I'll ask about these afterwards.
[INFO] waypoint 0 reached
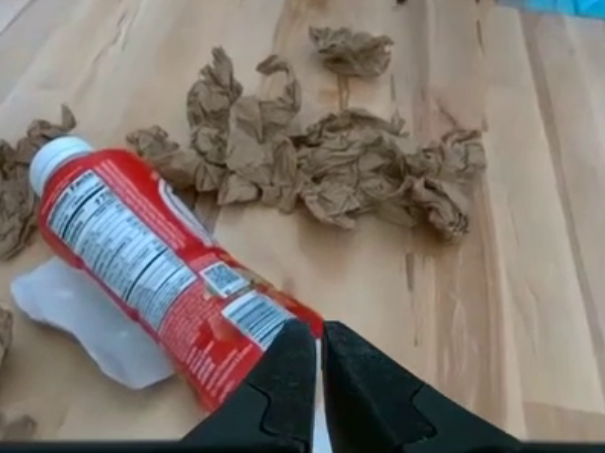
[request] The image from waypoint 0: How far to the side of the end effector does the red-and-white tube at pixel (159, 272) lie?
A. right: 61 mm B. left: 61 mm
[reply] B. left: 61 mm
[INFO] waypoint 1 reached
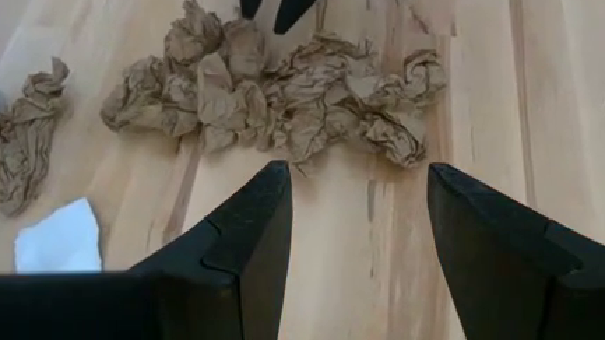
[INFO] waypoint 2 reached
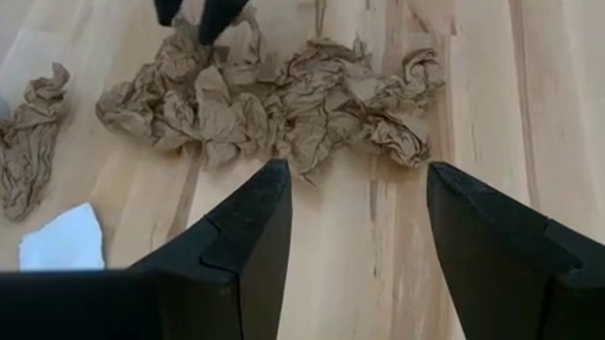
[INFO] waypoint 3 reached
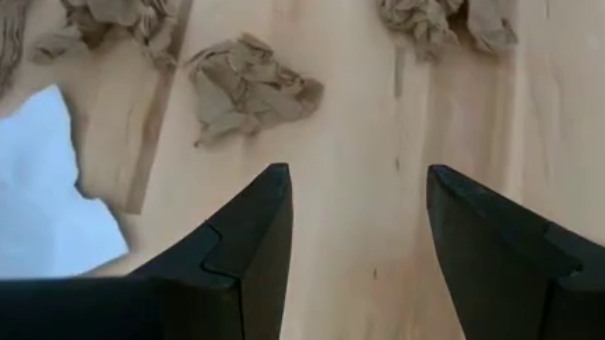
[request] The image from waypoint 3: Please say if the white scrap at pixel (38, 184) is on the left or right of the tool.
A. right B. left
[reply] B. left
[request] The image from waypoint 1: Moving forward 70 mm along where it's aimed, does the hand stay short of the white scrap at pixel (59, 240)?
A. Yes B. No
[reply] A. Yes
